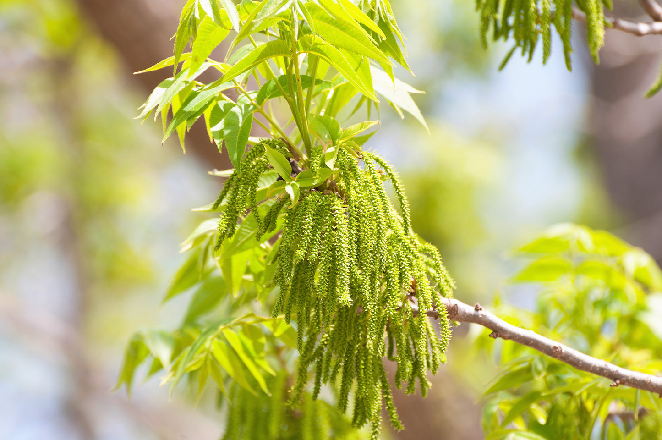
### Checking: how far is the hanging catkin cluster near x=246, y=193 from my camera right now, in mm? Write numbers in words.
Three hundred thirty-eight millimetres

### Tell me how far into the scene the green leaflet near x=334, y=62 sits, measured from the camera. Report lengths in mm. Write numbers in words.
Three hundred thirty-five millimetres

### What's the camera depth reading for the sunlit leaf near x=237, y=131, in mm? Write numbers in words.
Three hundred forty-six millimetres

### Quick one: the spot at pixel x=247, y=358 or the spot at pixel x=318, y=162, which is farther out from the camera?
The spot at pixel x=247, y=358

